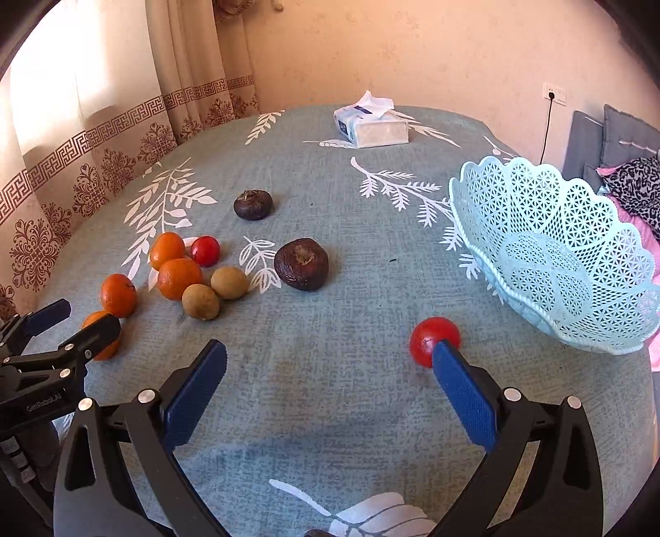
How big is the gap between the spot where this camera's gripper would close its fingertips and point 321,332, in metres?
0.025

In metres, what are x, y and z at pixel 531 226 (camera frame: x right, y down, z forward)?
(0.206, -0.045, 0.191)

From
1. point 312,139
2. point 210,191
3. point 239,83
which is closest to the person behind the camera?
point 210,191

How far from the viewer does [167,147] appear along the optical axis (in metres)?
0.542

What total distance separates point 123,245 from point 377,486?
1.222 ft

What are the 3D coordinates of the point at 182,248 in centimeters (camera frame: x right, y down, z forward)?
(-13.6, -2.2, 21.2)

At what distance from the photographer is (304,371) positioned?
0.135 meters

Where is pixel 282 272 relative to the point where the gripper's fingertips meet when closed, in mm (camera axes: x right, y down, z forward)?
(-32, -36, 45)

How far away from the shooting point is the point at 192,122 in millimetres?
596

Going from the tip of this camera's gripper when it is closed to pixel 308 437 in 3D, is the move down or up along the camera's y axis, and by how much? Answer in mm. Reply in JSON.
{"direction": "down", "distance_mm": 46}

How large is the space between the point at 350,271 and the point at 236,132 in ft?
1.649

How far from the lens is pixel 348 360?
0.138 metres

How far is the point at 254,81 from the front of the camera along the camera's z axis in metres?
0.926

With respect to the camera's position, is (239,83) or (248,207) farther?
(239,83)

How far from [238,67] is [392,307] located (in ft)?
4.015

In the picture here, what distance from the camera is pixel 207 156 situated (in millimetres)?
430

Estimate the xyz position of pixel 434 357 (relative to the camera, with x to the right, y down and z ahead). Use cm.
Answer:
(5.0, 4.0, 10.6)

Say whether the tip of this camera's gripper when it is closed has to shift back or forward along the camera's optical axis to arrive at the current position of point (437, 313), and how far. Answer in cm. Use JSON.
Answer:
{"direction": "forward", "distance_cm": 2.5}

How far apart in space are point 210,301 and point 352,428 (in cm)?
12.1

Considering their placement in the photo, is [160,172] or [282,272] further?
[160,172]

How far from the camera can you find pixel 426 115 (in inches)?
17.89

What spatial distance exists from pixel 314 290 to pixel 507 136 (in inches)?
53.74

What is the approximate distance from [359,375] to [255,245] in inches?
5.84

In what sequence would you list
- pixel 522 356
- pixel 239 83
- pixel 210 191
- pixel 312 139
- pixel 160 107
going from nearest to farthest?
pixel 522 356, pixel 210 191, pixel 312 139, pixel 160 107, pixel 239 83

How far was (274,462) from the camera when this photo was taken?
9.8 centimetres

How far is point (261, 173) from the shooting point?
332mm

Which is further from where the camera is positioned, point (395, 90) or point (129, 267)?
point (395, 90)
